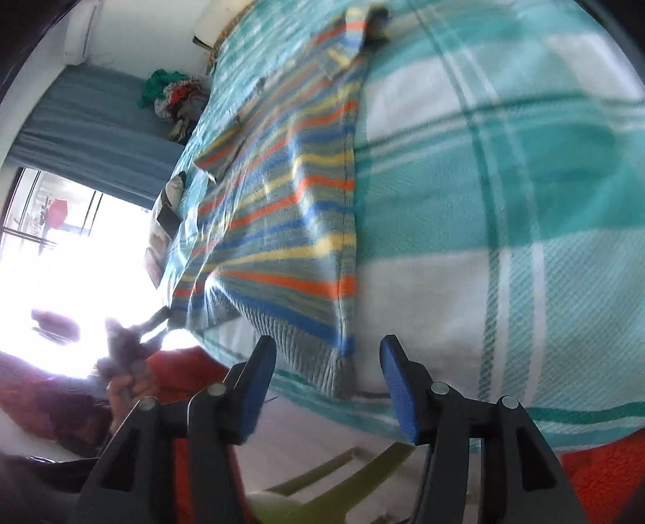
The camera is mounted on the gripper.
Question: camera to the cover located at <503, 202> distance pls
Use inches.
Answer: 3.8

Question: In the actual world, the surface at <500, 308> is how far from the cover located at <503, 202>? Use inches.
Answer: 2.0

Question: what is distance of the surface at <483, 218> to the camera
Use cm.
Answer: 10.2

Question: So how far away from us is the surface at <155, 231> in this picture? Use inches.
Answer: 27.0

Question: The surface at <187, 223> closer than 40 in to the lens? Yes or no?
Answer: Yes

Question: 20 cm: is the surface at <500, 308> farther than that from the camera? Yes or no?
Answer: No

